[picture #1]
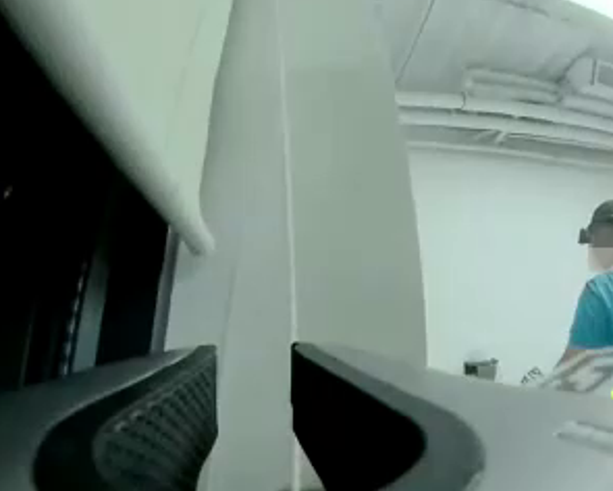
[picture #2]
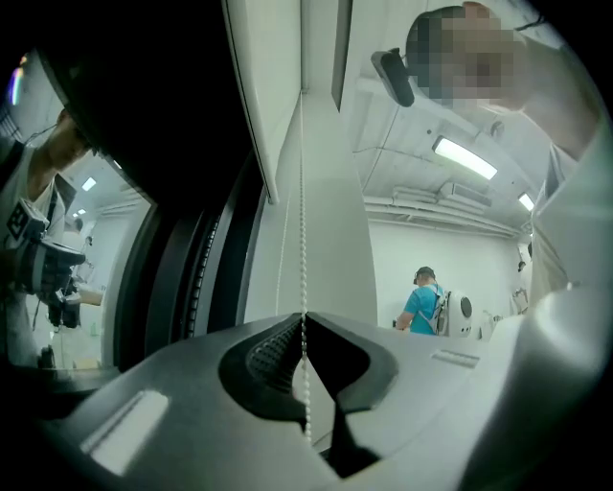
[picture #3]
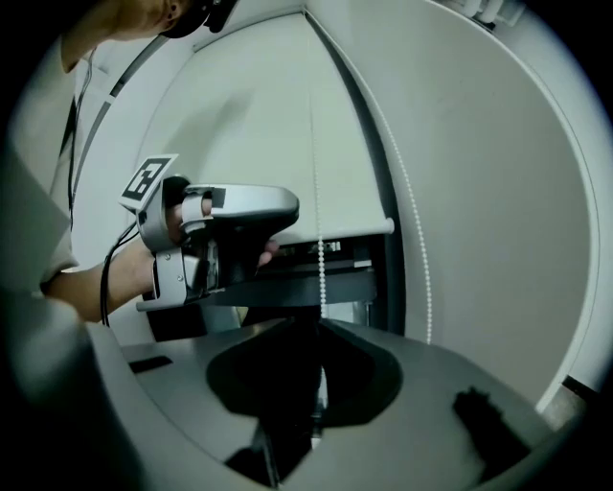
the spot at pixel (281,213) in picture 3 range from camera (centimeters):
12.6
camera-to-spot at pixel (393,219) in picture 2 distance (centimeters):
208.4
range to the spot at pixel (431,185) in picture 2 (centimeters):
171.7
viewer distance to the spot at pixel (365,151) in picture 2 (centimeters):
146.4
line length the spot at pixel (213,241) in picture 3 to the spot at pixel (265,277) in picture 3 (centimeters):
16.2
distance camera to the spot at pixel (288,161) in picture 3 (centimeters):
23.2
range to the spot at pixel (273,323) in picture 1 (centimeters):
26.9
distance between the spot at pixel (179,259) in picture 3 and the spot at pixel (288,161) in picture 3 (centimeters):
22.0
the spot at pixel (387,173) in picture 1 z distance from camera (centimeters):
31.3
